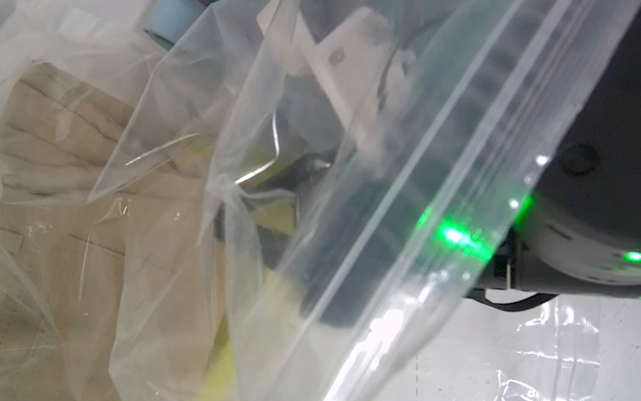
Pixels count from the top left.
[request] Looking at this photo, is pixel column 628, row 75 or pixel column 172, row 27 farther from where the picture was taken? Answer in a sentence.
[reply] Pixel column 172, row 27 is deeper.
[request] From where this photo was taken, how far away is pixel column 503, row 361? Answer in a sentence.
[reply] It's roughly 31 cm from the lens.
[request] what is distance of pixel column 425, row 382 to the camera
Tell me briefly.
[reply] Roughly 31 cm from the viewpoint.
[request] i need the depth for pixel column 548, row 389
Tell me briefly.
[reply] Around 31 cm.
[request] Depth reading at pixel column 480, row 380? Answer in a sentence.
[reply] That's 31 cm.
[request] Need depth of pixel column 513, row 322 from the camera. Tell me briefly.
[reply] Roughly 32 cm from the viewpoint.
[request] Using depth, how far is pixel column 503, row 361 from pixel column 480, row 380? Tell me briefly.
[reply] About 2 cm, straight-line.
